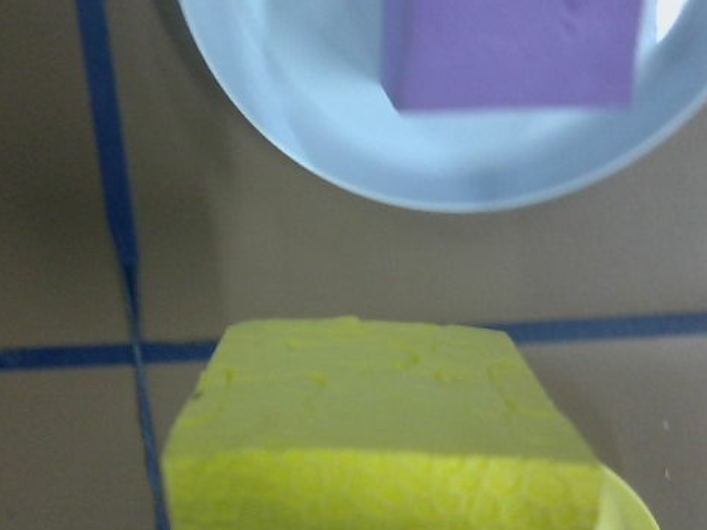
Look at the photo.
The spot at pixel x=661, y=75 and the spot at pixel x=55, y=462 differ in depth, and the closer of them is the spot at pixel x=661, y=75.
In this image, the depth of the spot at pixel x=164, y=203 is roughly 24.9 centimeters.
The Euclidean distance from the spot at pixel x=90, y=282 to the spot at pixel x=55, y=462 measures 8.5 centimeters.
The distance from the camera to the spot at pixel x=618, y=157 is 24.3 centimeters.
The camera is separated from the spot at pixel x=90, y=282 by 25.8 centimeters.
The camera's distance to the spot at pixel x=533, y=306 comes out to 27.2 centimeters.
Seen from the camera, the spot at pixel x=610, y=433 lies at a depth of 29.4 centimeters.
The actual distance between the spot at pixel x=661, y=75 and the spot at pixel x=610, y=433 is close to 14.5 centimeters.
